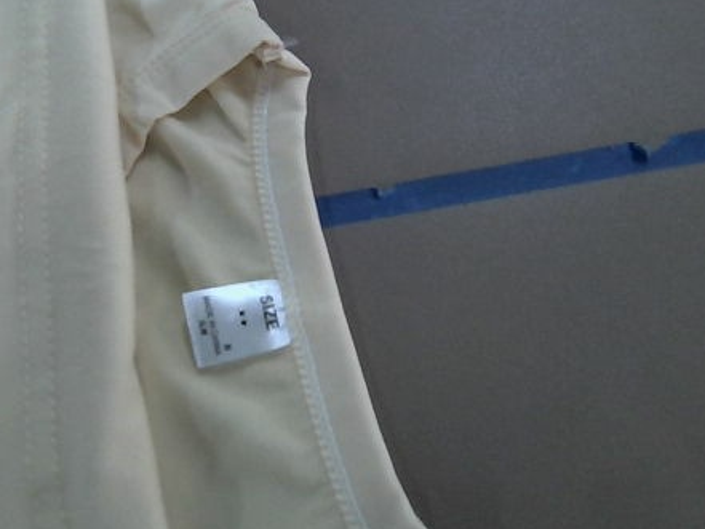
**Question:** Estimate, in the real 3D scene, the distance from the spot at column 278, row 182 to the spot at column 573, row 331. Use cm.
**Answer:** About 8.9 centimeters apart.

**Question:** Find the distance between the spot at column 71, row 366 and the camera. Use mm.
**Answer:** Approximately 187 millimeters.

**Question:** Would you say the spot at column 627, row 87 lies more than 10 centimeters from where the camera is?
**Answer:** Yes

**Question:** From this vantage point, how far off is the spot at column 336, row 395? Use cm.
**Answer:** Roughly 18.8 centimeters from the viewpoint.

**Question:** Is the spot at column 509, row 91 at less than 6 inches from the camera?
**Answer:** No

